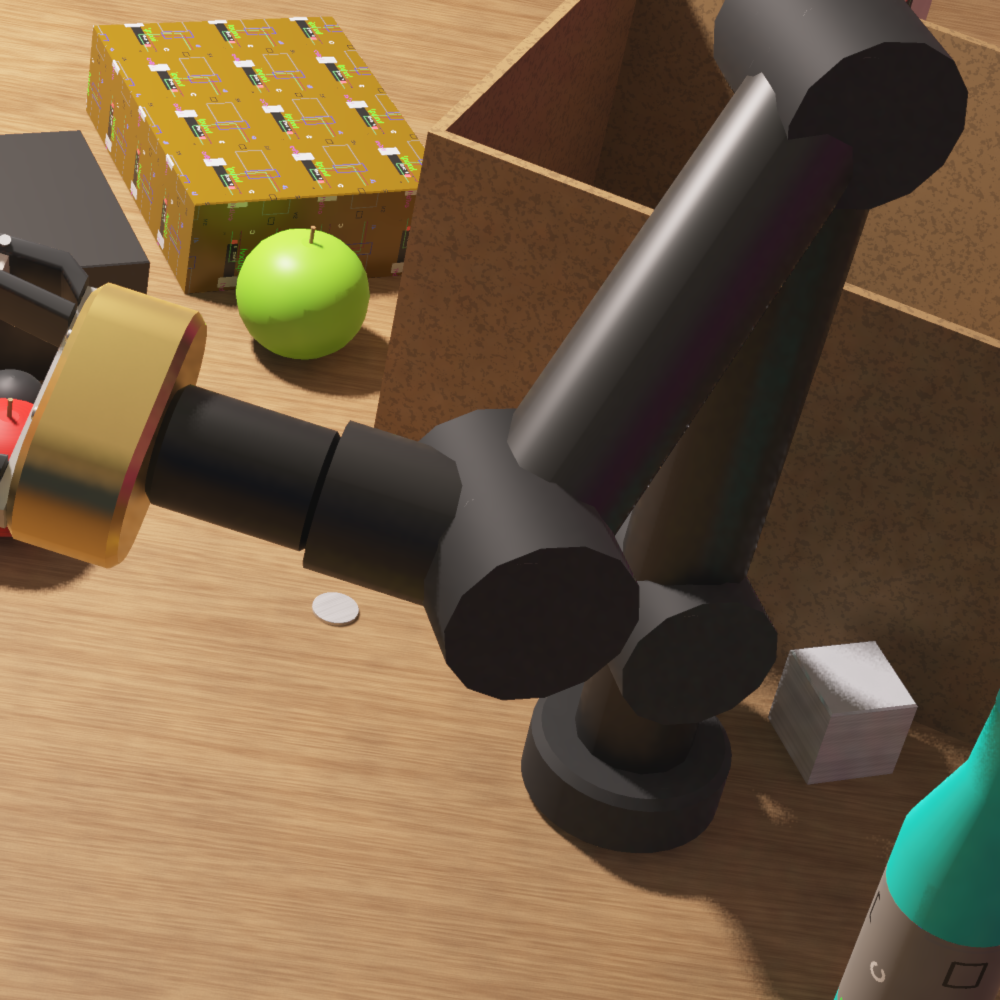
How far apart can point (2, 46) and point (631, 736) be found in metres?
0.74

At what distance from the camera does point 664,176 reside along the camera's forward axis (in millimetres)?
1490

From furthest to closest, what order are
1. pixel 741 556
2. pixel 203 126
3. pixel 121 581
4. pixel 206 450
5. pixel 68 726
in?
1. pixel 203 126
2. pixel 121 581
3. pixel 68 726
4. pixel 741 556
5. pixel 206 450

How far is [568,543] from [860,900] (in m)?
0.37

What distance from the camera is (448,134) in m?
1.19

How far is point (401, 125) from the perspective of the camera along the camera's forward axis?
1.51m

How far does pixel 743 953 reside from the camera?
110.8cm

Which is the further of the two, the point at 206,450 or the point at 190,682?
the point at 190,682

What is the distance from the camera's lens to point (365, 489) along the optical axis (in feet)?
2.87

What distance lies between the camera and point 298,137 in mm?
1474

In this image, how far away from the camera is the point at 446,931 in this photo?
1.09 meters

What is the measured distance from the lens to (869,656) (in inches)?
47.69

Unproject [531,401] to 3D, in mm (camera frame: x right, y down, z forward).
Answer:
(11, -36, 899)

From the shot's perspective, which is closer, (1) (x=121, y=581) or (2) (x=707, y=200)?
(2) (x=707, y=200)

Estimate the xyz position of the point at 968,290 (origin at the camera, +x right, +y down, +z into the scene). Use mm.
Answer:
(272, -122, 1448)

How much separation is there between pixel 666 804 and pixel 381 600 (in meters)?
0.20

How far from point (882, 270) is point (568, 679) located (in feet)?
2.09
